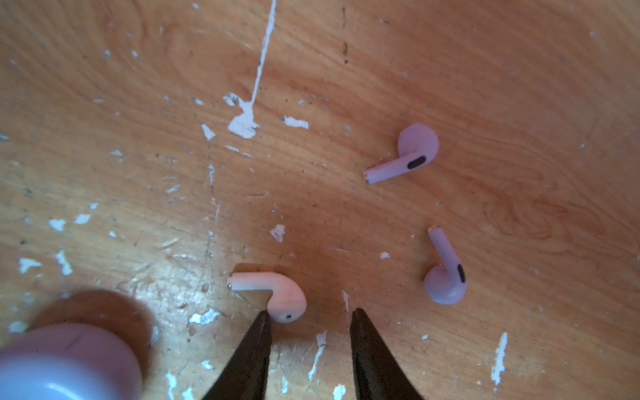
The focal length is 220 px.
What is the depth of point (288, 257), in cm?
9.7
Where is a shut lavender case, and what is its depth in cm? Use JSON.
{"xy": [66, 361], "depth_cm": 7.1}
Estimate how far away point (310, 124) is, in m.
0.093
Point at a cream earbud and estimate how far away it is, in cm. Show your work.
Position in the image: (287, 297)
Edge pixels: (243, 272), (303, 314)
Apparent size = √((303 - 243)² + (314 - 272)²) = 73 px
Real size ≈ 3.1 cm
Depth = focal length × real size / apparent size = 220 × 3.1 / 73 = 9.3 cm
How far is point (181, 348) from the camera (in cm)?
9.3
